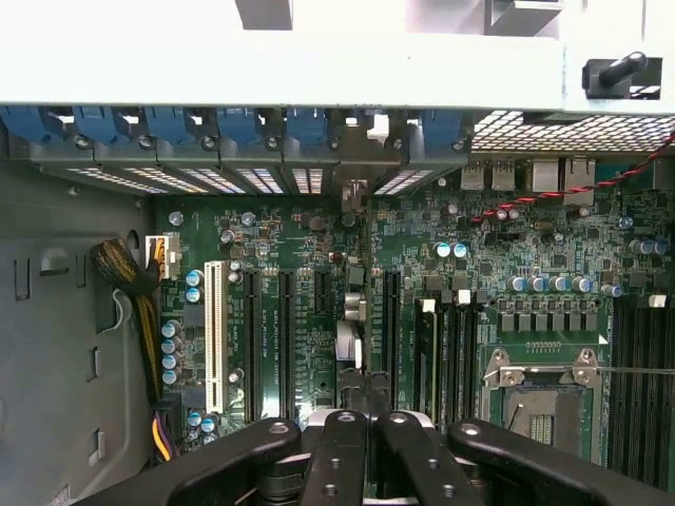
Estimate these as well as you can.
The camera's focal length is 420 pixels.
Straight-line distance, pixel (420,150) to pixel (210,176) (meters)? About 0.084 meters
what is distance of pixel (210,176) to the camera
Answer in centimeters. About 16.7 centimeters
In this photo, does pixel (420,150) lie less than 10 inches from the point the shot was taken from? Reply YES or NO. YES
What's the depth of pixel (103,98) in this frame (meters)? About 0.092 meters
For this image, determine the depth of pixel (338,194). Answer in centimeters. About 22.7 centimeters
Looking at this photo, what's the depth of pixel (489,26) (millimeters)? About 250 millimeters
